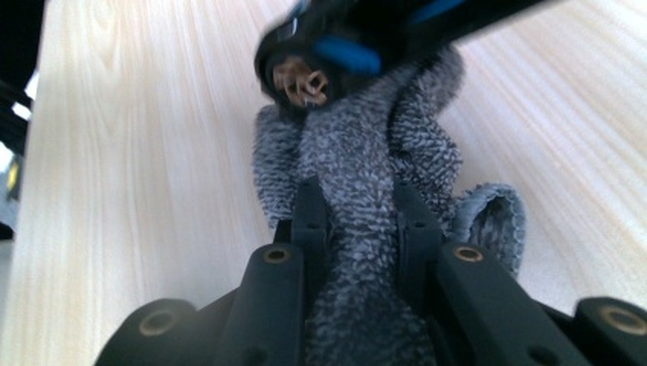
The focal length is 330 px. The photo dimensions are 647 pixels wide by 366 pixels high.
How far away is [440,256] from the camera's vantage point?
0.072 metres

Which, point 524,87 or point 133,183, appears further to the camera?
point 133,183

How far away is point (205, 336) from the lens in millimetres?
55

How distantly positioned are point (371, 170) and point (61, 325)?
0.187 m

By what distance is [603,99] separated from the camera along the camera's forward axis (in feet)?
0.495

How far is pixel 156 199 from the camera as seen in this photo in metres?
0.193

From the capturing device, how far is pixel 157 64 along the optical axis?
248mm

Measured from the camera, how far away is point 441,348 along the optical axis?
0.066m

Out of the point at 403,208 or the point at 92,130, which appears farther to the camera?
the point at 92,130

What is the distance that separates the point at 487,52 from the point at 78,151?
268 mm

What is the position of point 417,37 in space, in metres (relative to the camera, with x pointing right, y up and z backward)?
(0.023, 0.035, -0.080)

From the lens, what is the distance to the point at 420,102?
111mm

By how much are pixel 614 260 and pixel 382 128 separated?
0.104 m

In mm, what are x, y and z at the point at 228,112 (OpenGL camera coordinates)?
(-59, 44, -208)

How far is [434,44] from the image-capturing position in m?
0.081

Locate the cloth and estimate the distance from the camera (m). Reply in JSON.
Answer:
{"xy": [359, 160], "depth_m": 0.095}

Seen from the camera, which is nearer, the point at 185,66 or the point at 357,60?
the point at 357,60

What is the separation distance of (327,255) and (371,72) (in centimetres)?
4.7
